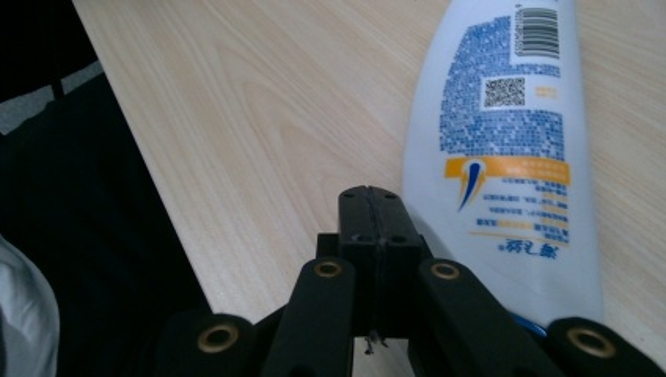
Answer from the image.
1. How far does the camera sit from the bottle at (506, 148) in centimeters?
11.0
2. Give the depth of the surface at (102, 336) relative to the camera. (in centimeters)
24.0
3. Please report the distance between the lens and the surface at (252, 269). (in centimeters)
14.2
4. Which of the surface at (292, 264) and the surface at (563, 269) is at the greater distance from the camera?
surface at (292, 264)
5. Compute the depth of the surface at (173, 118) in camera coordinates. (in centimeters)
19.1
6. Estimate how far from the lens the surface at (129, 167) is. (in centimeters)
29.3
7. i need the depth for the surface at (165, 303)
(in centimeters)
27.6
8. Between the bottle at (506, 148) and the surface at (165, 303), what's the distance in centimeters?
27.5
